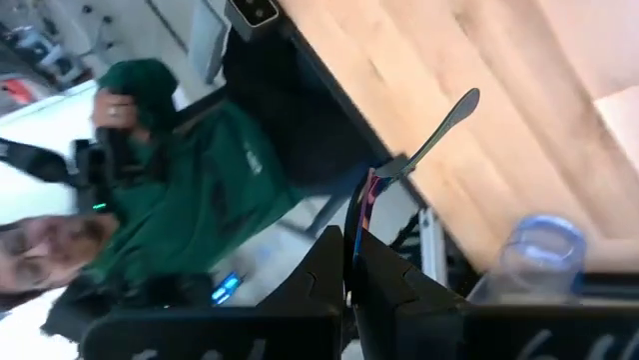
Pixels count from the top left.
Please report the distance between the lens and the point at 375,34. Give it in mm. Approx. 309 mm
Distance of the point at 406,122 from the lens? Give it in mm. Approx. 346 mm
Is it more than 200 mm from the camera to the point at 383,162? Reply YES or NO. YES
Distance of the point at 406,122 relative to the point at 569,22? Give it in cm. Approx. 15.7 cm
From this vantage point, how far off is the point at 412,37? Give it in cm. Approx. 28.7 cm
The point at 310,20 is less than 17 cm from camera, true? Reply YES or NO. NO
